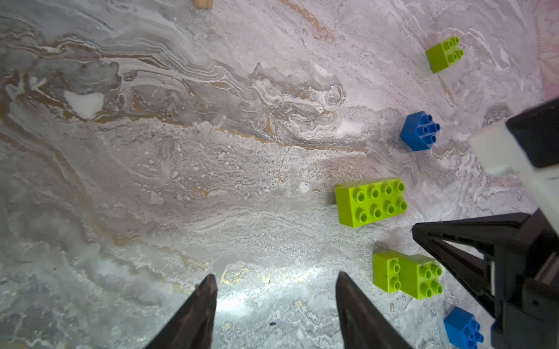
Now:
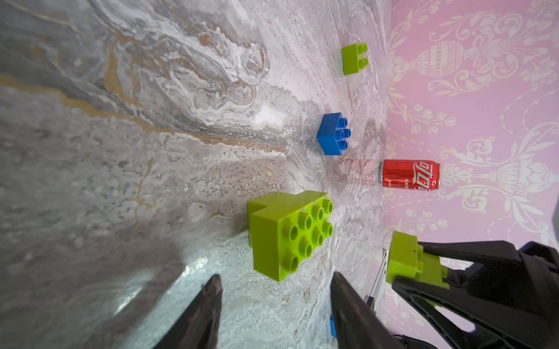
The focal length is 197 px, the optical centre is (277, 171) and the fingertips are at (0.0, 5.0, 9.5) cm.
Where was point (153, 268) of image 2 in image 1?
[285, 212]
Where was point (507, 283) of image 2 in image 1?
out of view
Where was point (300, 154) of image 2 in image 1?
[381, 152]
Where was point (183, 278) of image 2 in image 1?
[299, 222]
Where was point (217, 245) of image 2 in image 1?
[316, 208]
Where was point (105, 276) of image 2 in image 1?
[268, 209]
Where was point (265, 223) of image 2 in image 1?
[342, 191]
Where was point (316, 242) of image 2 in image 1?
[386, 211]
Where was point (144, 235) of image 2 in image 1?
[281, 194]
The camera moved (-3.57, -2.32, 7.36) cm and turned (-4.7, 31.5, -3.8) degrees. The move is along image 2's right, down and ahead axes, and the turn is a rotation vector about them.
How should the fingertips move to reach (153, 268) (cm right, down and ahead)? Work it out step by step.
In image 1: (285, 212)
Lens distortion: small
With the camera's turn undone = (285, 212) rotated by (4.7, -31.5, 3.8) degrees = (165, 196)
Parallax in y = 196 - 268 = -72 px
Pixels from centre = 196 - 171 = 25 px
Depth = (focal length · move down - pixels from centre · move ahead) / parallax = (197 · (-2.32) - 25 · 7.36) / (-72) = (-457.04 - 184) / (-72) = -641.04 / (-72) = 8.9 cm
Right of the camera ≈ -5.6 cm
Down from the camera ≈ 4.1 cm
From the fingertips = (right, down, depth) - fingertips = (-5.6, 4.1, 8.9) - (0.0, 5.0, 9.5) = (-5.6, -0.9, -0.6) cm
Between the fingers? no
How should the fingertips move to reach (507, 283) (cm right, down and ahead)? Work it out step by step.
In image 1: out of view, so can't triangulate
Depth by eye ≈ 14.9 cm
Right of the camera ≈ 17.5 cm
Down from the camera ≈ 8.0 cm
From the fingertips = (right, down, depth) - fingertips = (17.5, 8.0, 14.9) - (0.0, 5.0, 9.5) = (17.5, 3.0, 5.4) cm
Between the fingers? no
